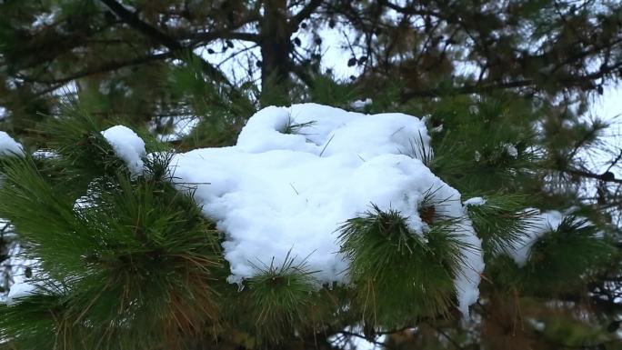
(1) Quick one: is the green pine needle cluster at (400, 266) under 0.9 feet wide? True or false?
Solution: true
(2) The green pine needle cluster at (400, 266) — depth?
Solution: 4 feet
